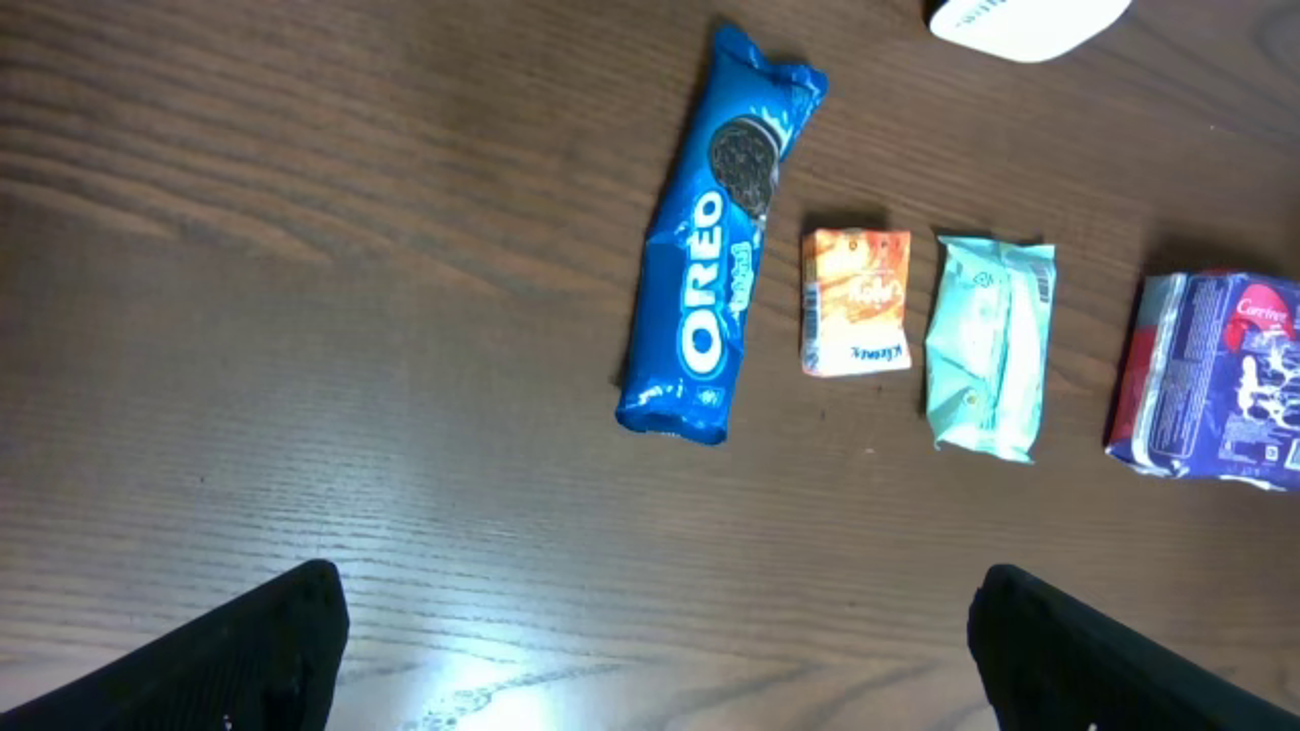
Compared with the blue packet at <760, 102>, which side edge of the frame is the mint-green packet at <986, 342> closer to, left or right?
Options: left | right
=> right
Of right or left, which half of the picture lacks the mint-green packet at <986, 342>?
Options: left | right
=> left
